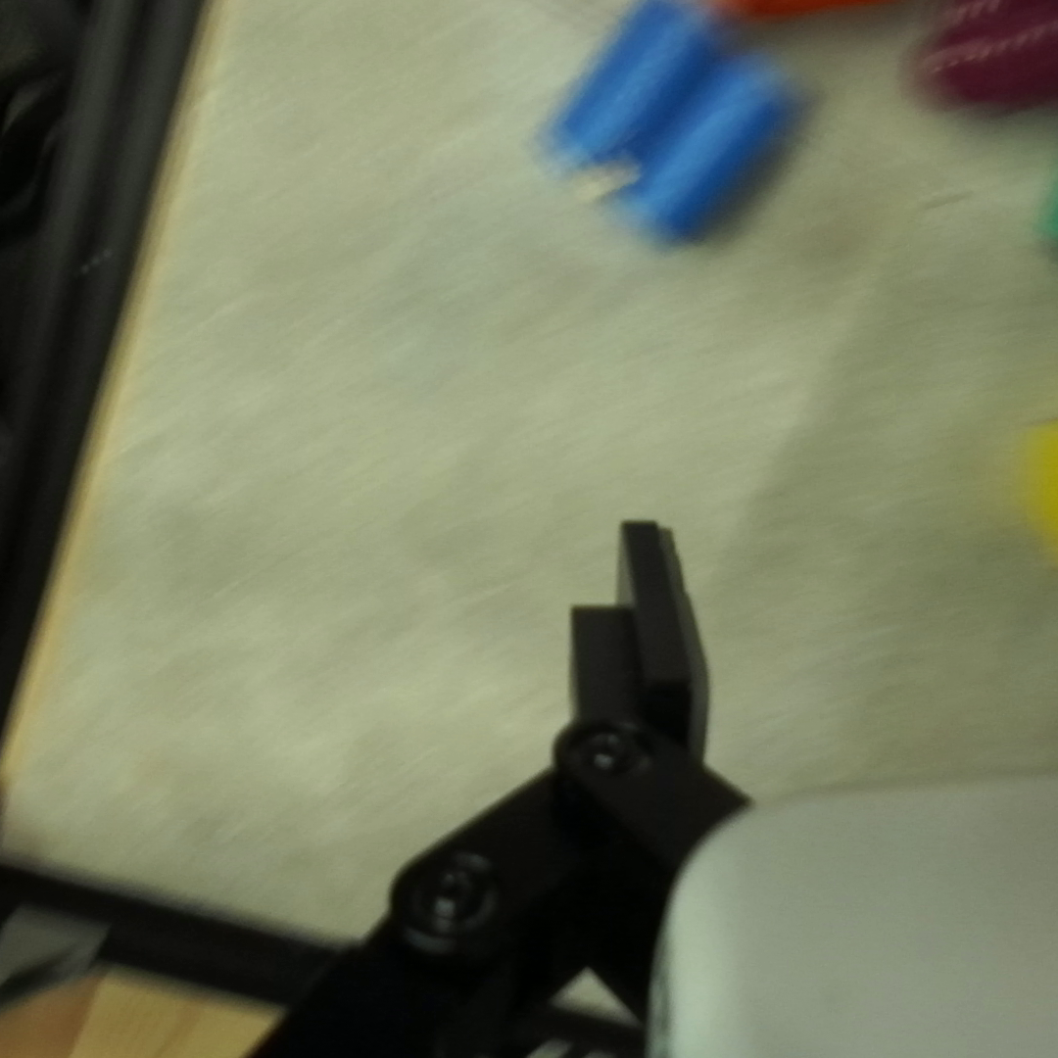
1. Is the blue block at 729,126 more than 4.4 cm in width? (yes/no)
no
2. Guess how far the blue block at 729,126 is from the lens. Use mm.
219
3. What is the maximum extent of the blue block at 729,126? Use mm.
42
